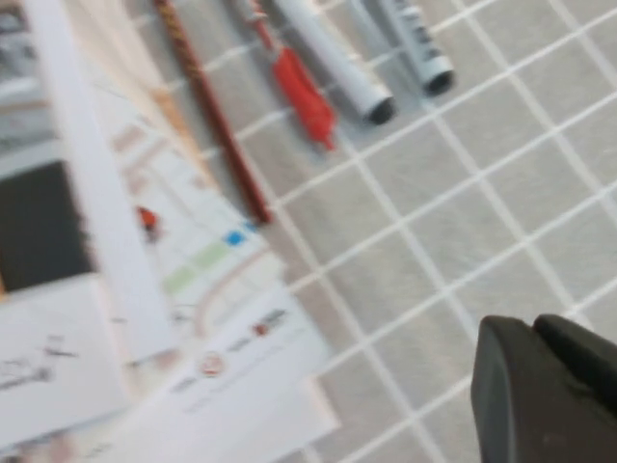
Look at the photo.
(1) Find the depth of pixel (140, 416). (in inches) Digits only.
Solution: 9.3
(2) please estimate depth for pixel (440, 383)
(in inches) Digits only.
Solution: 10.4
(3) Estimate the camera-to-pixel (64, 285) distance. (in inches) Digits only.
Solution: 9.3
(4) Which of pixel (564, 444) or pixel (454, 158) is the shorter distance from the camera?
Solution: pixel (564, 444)
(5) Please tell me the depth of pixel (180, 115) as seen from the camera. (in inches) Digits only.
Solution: 11.4
